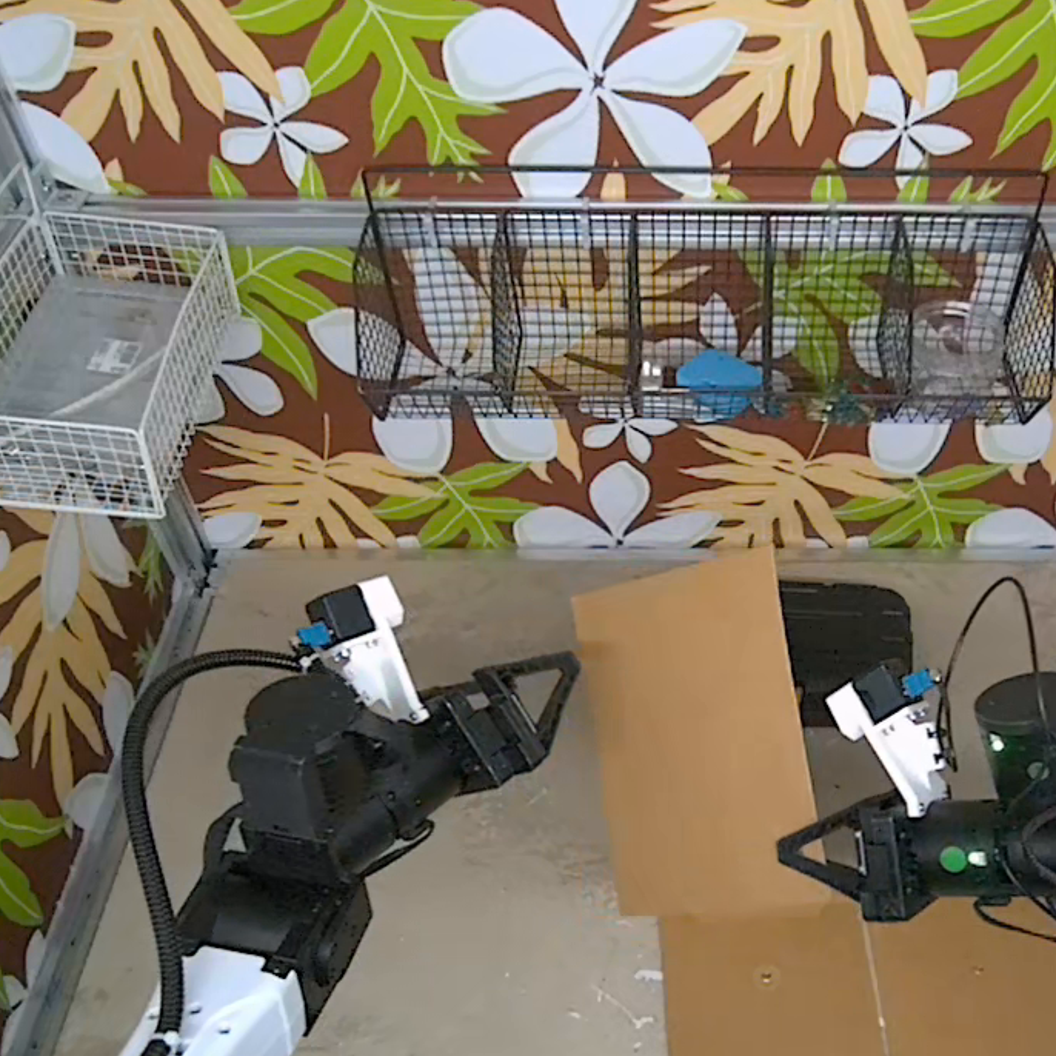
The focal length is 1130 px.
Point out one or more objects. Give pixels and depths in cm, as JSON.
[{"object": "blue item in basket", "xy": [725, 384], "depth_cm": 95.5}, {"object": "black wire basket", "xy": [508, 293], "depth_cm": 98.6}]
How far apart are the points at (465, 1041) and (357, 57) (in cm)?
76.7
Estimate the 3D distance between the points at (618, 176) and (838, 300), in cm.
21.6
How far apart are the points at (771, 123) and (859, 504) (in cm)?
43.5
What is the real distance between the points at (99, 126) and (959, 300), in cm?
72.0
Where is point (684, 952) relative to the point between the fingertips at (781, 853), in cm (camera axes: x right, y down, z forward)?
-6.2, 11.8, 21.4
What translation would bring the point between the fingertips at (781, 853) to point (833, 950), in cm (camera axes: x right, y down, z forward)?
6.4, 11.7, 21.7
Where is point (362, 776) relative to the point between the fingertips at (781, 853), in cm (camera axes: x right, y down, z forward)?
-23.9, -6.1, -11.9
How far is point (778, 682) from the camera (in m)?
0.72
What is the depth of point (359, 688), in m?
0.68
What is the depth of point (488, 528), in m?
1.25
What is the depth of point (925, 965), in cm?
93.8
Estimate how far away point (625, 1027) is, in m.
0.91
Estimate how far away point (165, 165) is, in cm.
92.8
